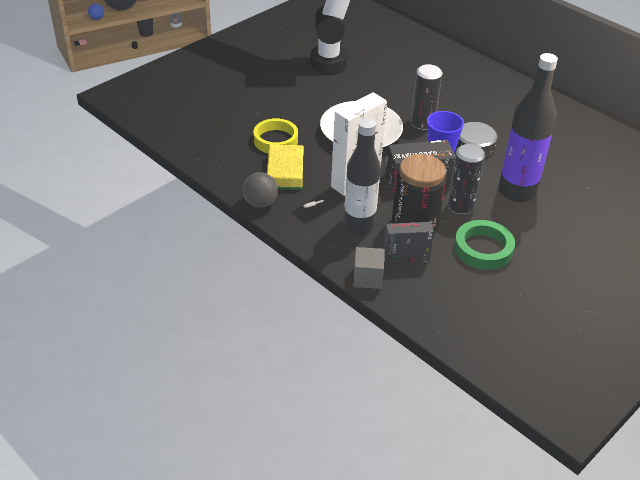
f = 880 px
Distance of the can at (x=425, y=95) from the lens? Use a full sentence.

From the viewpoint of this photo, the can at (x=425, y=95) is 1.82 metres away.

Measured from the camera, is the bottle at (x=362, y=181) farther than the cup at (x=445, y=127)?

no

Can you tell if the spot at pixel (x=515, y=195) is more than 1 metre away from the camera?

yes

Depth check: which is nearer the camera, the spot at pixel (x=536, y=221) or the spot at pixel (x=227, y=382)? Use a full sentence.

Between the spot at pixel (x=536, y=221) and the spot at pixel (x=227, y=382), the one more in the foreground is the spot at pixel (x=536, y=221).

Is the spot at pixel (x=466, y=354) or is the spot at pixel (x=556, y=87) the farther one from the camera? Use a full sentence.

Of the spot at pixel (x=466, y=354) and the spot at pixel (x=556, y=87), the one sitting further away is the spot at pixel (x=556, y=87).

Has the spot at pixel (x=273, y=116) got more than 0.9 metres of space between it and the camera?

yes

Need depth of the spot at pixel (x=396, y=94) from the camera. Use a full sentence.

The distance from the camera to the spot at pixel (x=396, y=94) is 1.98 metres.

